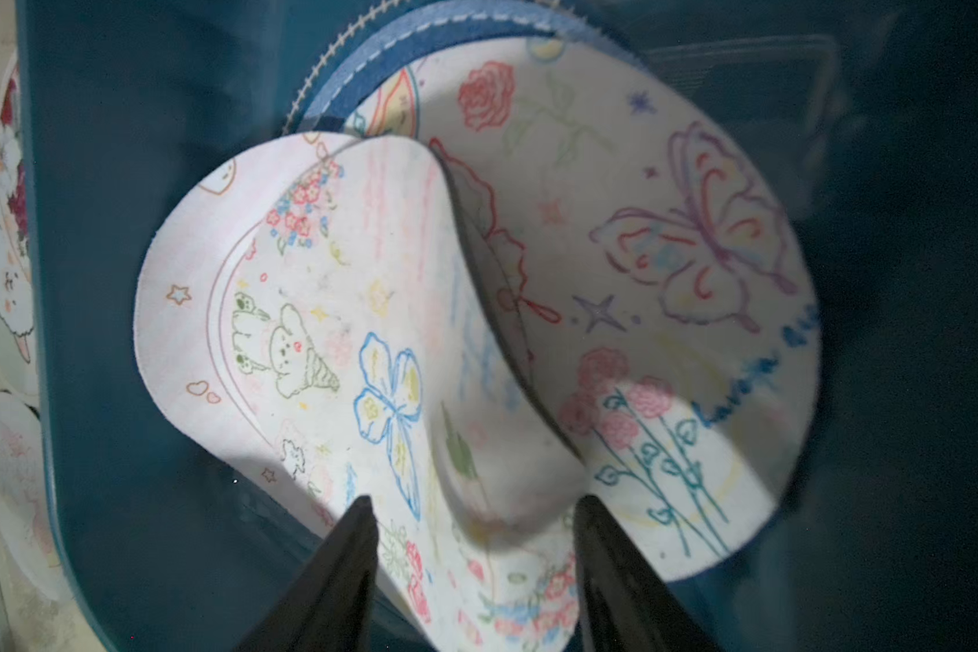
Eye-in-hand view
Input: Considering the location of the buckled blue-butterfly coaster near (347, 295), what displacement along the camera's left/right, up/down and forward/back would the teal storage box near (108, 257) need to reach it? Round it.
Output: Right by 9 centimetres, down by 1 centimetre, forward by 0 centimetres.
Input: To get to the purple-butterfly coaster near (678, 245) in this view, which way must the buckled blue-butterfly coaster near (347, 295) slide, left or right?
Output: Right.
